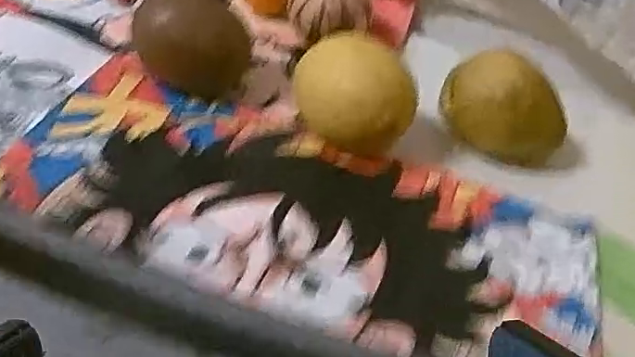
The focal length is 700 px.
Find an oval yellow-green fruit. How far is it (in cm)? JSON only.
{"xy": [505, 108], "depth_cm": 32.8}
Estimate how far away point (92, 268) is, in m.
0.240
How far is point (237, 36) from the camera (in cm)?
33.7
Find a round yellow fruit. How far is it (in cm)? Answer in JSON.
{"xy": [355, 92], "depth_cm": 31.2}
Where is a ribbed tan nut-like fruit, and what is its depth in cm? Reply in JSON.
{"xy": [329, 1], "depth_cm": 39.3}
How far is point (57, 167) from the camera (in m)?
0.293
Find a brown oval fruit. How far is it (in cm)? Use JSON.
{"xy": [190, 41], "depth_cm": 33.2}
